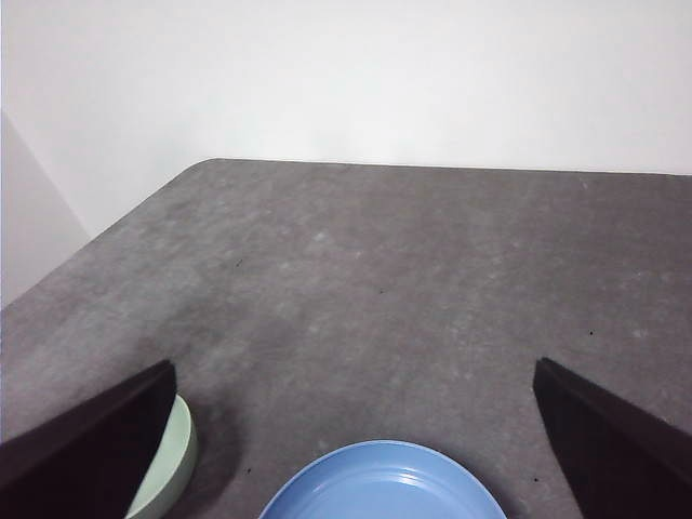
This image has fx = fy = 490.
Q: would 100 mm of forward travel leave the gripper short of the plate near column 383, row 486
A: Yes
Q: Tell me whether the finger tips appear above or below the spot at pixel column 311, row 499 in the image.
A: Above
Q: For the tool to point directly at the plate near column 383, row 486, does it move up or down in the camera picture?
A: Down
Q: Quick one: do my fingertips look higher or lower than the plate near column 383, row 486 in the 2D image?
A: Higher
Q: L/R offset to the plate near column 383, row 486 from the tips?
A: 24 mm right
